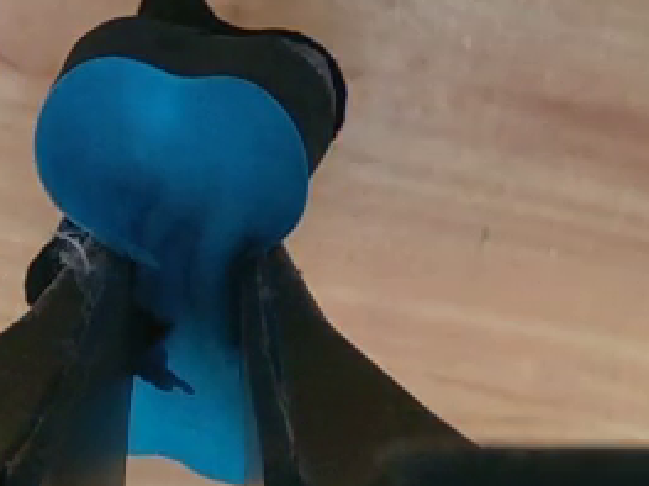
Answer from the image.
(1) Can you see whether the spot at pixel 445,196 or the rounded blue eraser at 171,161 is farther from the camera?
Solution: spot at pixel 445,196
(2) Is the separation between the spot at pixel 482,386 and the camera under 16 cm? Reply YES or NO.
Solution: NO
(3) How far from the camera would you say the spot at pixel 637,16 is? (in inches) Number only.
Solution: 8.0
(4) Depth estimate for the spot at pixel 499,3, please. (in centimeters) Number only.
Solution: 20.0
